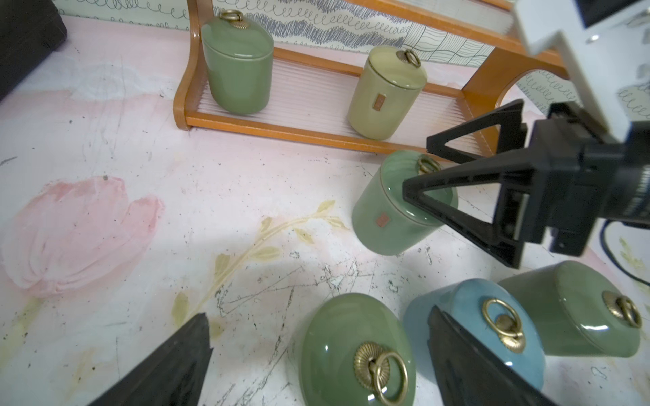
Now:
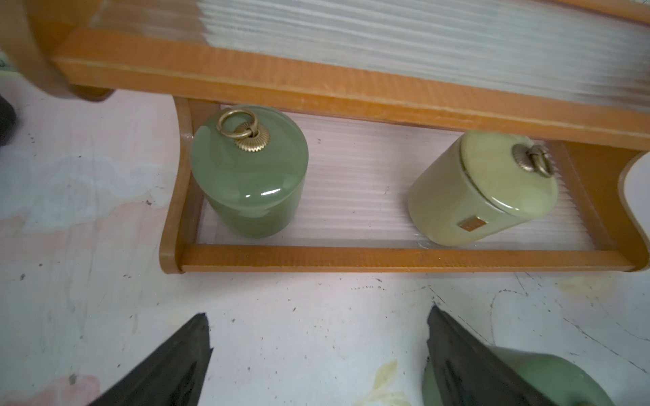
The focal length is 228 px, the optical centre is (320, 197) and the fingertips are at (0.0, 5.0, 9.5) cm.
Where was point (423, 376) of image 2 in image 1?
[353, 210]
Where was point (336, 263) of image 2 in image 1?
[293, 132]
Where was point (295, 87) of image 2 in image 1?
out of view
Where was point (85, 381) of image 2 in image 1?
[114, 179]
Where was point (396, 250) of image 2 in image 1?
[337, 135]
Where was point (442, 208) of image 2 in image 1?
[363, 101]
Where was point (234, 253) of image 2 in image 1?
[223, 118]
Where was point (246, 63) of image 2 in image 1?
out of view
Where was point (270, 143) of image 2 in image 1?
[249, 28]
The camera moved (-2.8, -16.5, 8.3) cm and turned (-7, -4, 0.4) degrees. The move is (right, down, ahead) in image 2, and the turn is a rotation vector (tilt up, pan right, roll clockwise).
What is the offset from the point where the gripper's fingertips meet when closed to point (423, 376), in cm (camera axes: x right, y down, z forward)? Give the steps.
Match in image 1: (353, 210)
Lens distortion: small
Corrected for the turn = (353, 210) rotated by (7, 4, -0.4) degrees = (369, 182)
Parallax in y = 182 - 376 = -194 px
Pixels from centre = 182 - 197 = -15 px
Depth = (focal length * move down - pixels from centre * move ahead) / parallax = (228 * (-16.5) - (-15) * 8.3) / (-194) = (-3762 - (-124.5)) / (-194) = -3637.5 / (-194) = 18.8 cm
Right of the camera: about 8.5 cm
Down from the camera: about 13.8 cm
From the fingertips = (right, down, depth) - fingertips = (8.5, 13.8, 18.8) - (0.0, 5.0, 9.5) = (8.5, 8.8, 9.3) cm
Between the fingers? no
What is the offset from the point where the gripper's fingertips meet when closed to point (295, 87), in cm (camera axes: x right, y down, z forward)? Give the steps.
Match in image 1: out of view, so can't triangulate
Depth: about 8.6 cm
Right of the camera: about -0.9 cm
Down from the camera: about -3.9 cm
From the fingertips = (right, down, depth) - fingertips = (-0.9, -3.9, 8.6) - (0.0, 5.0, 9.5) = (-0.9, -8.9, -0.9) cm
Between the fingers? no
